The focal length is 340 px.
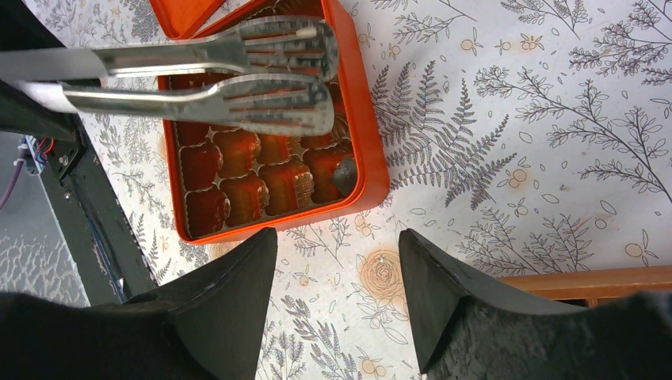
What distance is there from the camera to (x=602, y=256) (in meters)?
0.217

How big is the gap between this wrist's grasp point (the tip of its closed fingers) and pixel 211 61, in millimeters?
128

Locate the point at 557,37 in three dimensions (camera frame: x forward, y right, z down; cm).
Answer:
(23.4, 15.0, -10.8)

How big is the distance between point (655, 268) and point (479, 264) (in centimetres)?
9.8

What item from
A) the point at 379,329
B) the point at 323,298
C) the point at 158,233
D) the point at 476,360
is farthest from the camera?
the point at 158,233

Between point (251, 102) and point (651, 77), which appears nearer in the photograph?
point (251, 102)

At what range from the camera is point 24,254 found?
1.739 ft

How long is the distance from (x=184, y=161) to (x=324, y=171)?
138mm

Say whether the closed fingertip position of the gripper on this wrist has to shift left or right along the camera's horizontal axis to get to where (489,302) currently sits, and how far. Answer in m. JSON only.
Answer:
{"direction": "right", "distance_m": 0.031}

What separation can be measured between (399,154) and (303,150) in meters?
0.081

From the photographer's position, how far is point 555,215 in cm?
22.9

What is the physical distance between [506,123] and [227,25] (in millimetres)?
242

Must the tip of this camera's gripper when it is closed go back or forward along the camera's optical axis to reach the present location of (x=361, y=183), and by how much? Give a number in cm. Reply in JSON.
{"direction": "forward", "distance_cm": 8.2}

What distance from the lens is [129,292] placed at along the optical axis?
421 millimetres

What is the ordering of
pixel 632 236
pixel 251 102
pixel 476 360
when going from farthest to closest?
1. pixel 632 236
2. pixel 251 102
3. pixel 476 360

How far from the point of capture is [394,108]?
283 mm

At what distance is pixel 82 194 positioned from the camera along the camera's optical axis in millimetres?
473

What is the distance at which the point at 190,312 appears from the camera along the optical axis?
65mm

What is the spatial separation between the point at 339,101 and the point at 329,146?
39 millimetres

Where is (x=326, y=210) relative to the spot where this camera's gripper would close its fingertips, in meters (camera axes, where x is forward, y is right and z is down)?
(0.090, -0.008, -0.007)

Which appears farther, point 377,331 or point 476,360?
point 377,331

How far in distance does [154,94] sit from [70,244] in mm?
427

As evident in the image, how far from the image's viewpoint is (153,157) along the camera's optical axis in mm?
413

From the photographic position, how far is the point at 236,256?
0.108 metres

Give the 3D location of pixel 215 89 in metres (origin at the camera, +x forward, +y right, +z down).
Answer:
(0.171, -0.062, -0.052)

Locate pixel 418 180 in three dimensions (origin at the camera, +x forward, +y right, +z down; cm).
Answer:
(27.1, 6.3, -1.1)
